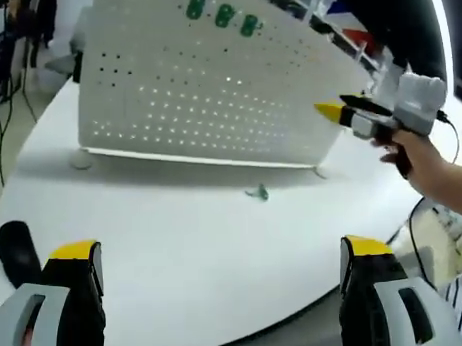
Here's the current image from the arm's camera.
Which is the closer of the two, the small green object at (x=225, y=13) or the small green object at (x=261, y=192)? Checking the small green object at (x=225, y=13) against the small green object at (x=261, y=192), the one with less depth is the small green object at (x=225, y=13).
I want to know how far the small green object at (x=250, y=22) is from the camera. The small green object at (x=250, y=22) lies at roughly 0.339 m from the camera.
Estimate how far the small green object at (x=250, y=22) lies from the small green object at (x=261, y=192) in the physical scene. Between the small green object at (x=261, y=192) and the small green object at (x=250, y=22), the distance is 0.361 m.
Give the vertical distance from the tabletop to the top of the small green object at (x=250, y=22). Measured up from the tabletop, the highest point of the small green object at (x=250, y=22) is at 0.332 m.
